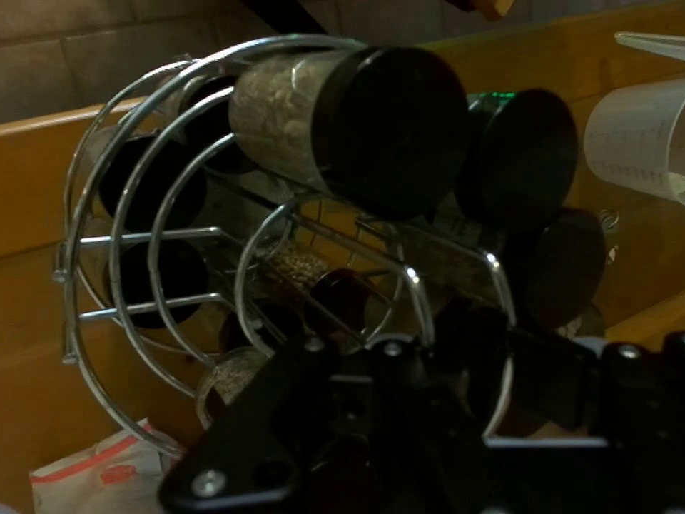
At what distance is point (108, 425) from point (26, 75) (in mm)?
918

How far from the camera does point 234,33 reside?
47.69 inches

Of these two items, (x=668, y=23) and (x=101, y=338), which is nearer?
(x=101, y=338)

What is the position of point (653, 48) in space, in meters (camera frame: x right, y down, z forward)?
(0.309, -0.207, 0.504)

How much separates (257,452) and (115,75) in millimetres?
1224

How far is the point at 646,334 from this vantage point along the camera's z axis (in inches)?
26.54

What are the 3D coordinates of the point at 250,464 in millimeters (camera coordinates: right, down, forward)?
(-15, 35, 89)

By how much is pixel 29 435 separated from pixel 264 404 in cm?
41.2

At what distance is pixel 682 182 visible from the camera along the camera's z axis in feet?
1.81

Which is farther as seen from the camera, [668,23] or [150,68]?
[150,68]

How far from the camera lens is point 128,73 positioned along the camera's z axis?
1.15 metres

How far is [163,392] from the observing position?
46.2 centimetres

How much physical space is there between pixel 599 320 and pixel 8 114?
3.737 feet

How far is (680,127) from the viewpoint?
1.865 feet

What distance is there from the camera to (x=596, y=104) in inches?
22.65

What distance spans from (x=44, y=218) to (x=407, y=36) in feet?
3.87

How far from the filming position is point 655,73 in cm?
60.0

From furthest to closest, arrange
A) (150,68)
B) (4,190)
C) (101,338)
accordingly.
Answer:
(150,68)
(101,338)
(4,190)

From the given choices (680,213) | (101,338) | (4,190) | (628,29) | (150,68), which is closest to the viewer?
(4,190)

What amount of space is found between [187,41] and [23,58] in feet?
1.04

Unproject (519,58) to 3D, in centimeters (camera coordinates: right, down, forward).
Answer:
(18.0, -20.2, 52.5)

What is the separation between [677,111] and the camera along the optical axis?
468mm

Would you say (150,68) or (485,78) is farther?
(150,68)
